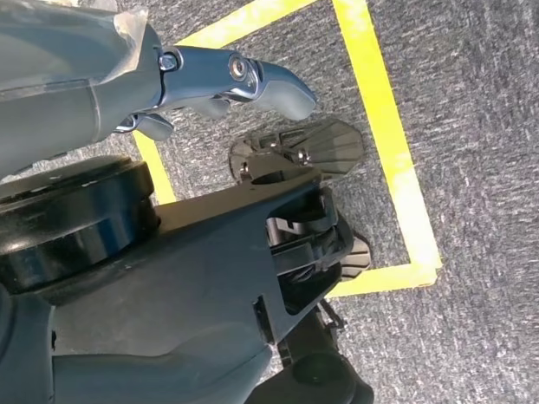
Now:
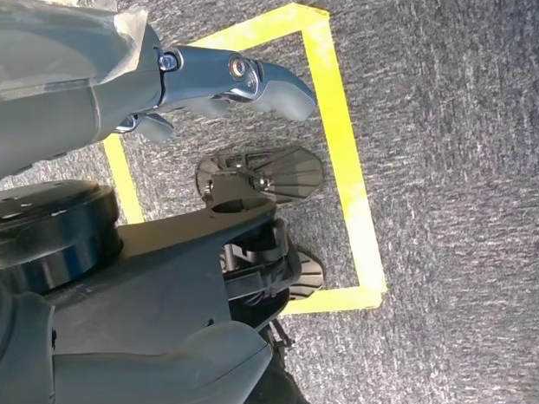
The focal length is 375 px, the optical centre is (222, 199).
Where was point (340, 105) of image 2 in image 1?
[379, 70]
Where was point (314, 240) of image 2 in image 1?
[358, 217]
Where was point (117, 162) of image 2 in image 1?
[149, 153]
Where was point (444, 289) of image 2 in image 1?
[507, 261]
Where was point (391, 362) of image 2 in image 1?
[451, 342]
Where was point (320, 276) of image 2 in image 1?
[367, 255]
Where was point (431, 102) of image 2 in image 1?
[483, 56]
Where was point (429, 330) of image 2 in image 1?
[493, 307]
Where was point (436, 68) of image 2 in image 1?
[486, 17]
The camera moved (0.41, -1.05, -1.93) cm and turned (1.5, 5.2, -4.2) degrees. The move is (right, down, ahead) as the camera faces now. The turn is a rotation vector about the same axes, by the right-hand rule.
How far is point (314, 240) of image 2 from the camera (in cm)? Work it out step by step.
In image 1: (358, 217)
Lens distortion: small
Without the rotation = (358, 217) rotated by (-1.5, -5.2, 4.2) degrees = (319, 235)
Parallax in x = 319 - 314 = 5 px, too small to triangulate
Estimated depth ≈ 62.9 cm
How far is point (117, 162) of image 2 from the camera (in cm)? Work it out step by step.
In image 1: (149, 153)
Lens distortion: small
Without the rotation = (149, 153) rotated by (-1.5, -5.2, 4.2) degrees = (117, 155)
Parallax in y = 155 - 162 = -7 px, too small to triangulate
Estimated depth ≈ 68.0 cm
